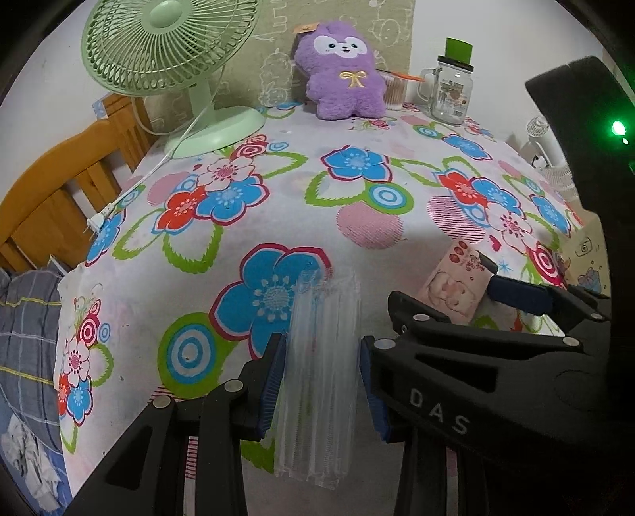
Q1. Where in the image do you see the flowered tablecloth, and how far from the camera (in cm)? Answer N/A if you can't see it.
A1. (258, 206), 20 cm

